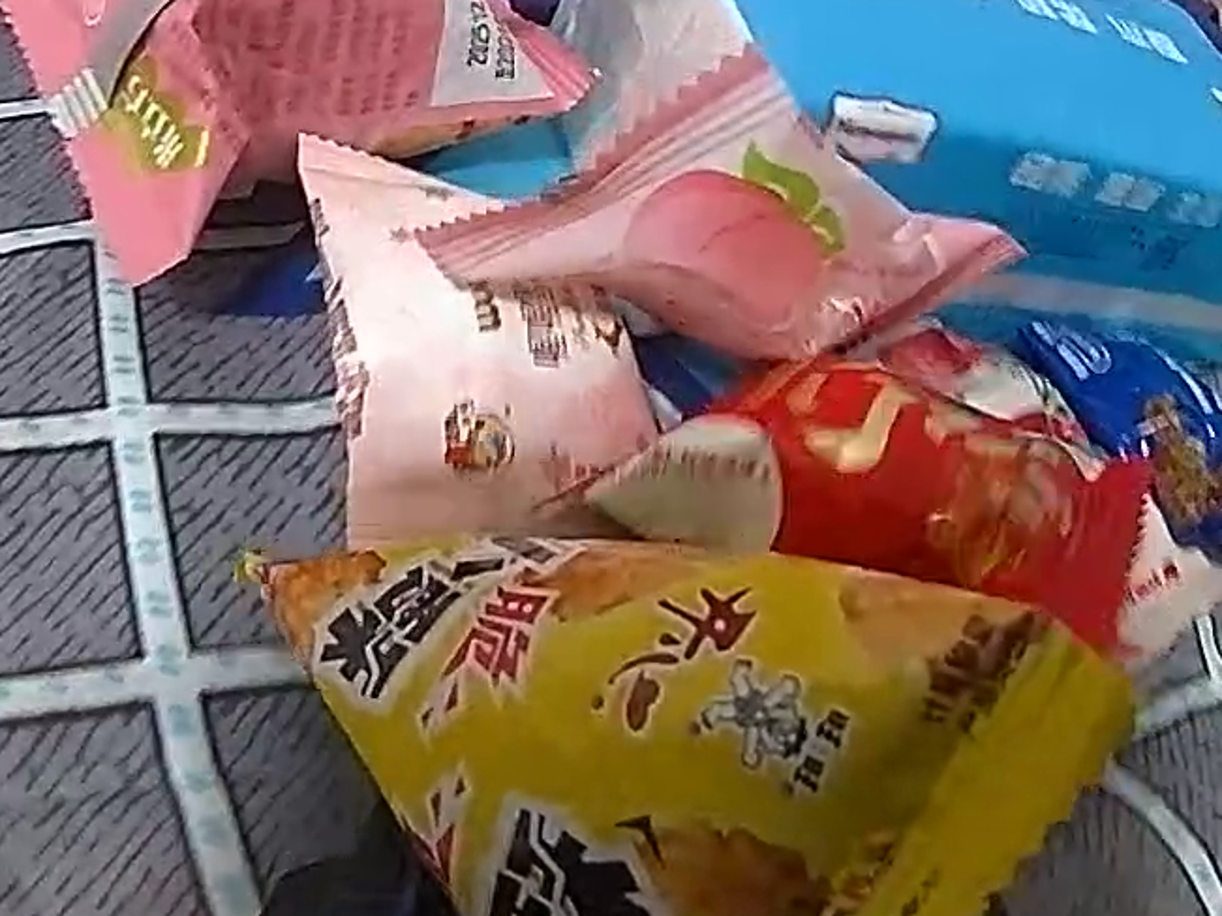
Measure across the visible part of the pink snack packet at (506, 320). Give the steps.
Physical size ≈ 3.6 cm
Edge pixels: (331, 344), (605, 308)
Apparent size = sqrt((605 - 331)^2 + (344 - 308)^2) = 276 px
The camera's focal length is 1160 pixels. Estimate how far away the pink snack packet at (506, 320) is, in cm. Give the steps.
Depth = focal length * physical size / apparent size = 1160 * 3.6 / 276 = 15.1 cm
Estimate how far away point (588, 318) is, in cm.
15.1
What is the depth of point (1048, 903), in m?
0.141
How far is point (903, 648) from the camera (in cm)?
7.5
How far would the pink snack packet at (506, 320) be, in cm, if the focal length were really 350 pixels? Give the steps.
Depth = focal length * physical size / apparent size = 350 * 3.6 / 276 = 4.6 cm
